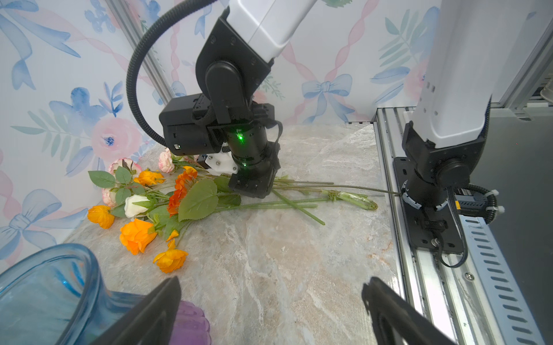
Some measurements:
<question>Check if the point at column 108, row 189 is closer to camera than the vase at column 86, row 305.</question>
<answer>No.</answer>
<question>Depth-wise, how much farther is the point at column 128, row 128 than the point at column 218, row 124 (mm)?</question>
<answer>405 mm.</answer>
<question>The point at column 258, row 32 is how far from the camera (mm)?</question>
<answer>157 mm.</answer>
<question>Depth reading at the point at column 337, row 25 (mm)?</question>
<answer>466 mm.</answer>
